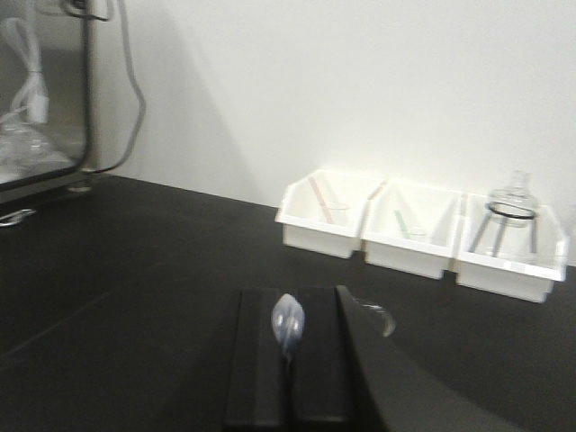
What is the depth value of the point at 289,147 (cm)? 102.5 centimeters
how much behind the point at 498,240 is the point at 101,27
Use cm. 39.3 centimeters
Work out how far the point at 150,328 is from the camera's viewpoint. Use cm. 55.4 centimeters
